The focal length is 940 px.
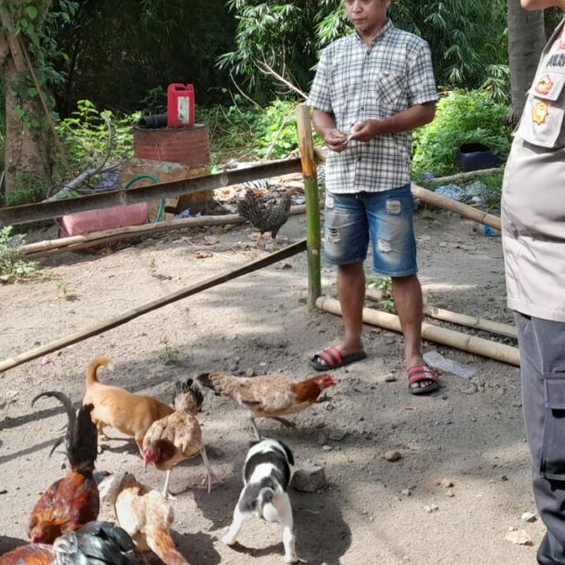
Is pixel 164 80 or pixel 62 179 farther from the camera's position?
pixel 164 80

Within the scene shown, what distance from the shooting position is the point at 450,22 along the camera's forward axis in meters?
16.0

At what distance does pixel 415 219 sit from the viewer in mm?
9455

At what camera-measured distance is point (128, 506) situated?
12.0 ft

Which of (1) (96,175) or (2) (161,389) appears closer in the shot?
(2) (161,389)

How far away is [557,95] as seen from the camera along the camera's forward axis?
2.44 metres

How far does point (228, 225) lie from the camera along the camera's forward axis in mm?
9633

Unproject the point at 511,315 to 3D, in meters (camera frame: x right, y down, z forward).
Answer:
(1.55, 0.22, 6.47)

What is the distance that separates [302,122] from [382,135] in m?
1.13

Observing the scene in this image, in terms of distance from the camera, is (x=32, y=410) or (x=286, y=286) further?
(x=286, y=286)

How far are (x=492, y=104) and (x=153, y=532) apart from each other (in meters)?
10.8

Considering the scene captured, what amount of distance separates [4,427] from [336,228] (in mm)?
2091

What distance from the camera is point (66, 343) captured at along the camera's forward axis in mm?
5164

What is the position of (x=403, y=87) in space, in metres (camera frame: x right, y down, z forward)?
(0.64, -1.03, 4.93)

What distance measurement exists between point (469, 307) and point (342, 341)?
48.8 inches

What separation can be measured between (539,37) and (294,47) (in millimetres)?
6477

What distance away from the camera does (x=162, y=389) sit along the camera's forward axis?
5.44 meters

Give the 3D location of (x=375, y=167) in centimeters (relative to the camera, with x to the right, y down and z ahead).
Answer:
(49, -61, 497)

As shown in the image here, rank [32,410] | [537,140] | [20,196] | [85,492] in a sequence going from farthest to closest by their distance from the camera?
[20,196]
[32,410]
[85,492]
[537,140]

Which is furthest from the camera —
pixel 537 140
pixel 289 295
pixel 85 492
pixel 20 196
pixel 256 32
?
pixel 256 32

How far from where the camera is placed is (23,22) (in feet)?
32.9

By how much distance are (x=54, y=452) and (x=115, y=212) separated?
475cm

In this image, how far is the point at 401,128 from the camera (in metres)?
4.84
